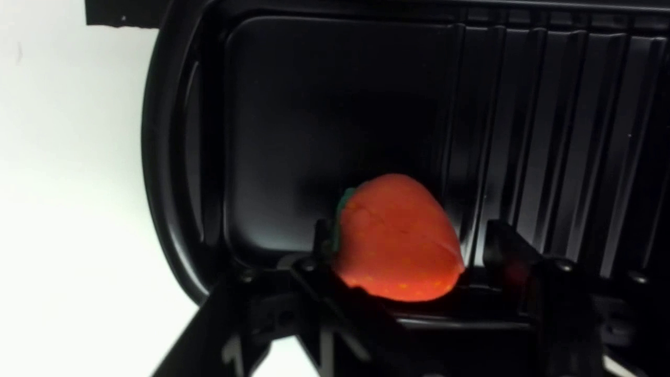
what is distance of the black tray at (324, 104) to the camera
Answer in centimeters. 18 cm
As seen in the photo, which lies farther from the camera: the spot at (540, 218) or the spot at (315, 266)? the spot at (540, 218)
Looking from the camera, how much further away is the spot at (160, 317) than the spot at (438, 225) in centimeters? 5 cm
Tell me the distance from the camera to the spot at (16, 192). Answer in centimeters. 20 cm
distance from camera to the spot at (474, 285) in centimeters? 19 cm
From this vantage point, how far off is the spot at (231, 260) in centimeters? 19 cm
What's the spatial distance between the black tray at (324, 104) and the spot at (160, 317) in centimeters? 15 cm
